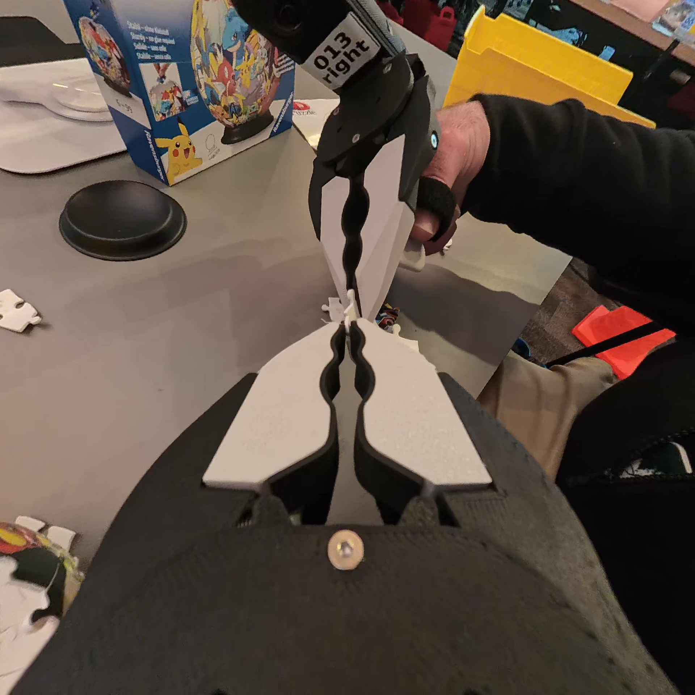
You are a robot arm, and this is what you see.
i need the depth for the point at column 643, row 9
That's 1090 mm.
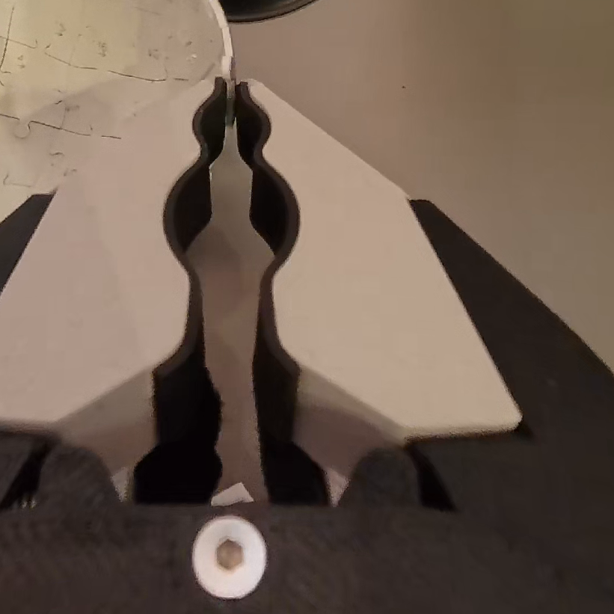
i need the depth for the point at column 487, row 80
That's 191 mm.
